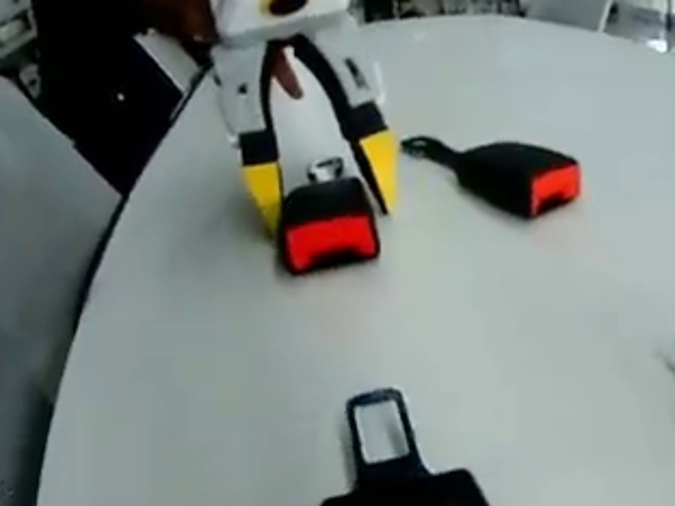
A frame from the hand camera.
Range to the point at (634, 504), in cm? 10.7 centimetres.
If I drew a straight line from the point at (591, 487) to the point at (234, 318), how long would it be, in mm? 176 millimetres.
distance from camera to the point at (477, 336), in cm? 18.3 centimetres.
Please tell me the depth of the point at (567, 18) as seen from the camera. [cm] 128.3 centimetres.
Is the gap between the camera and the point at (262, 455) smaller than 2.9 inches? No.
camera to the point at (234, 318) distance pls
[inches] 8.8 inches.
